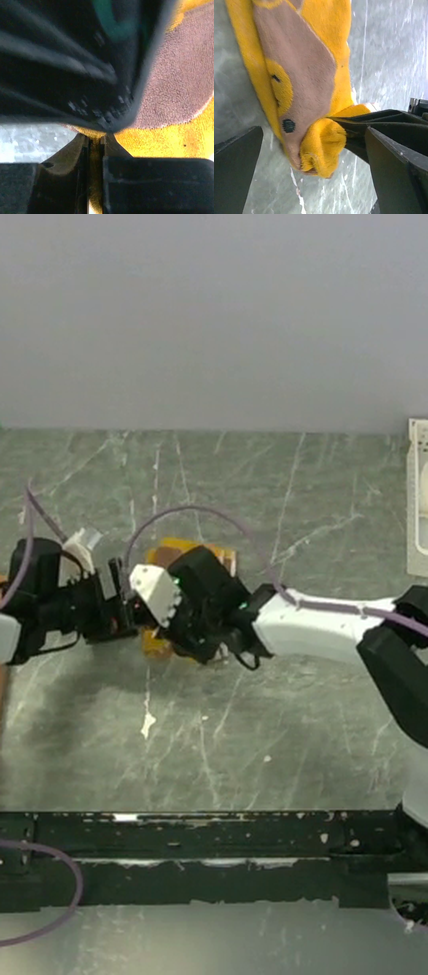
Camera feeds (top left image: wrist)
end effector lateral offset to the cloth at (x=198, y=89):
right by 3.1 inches
fingertip plane to the cloth at (x=198, y=89):
1.0 inches
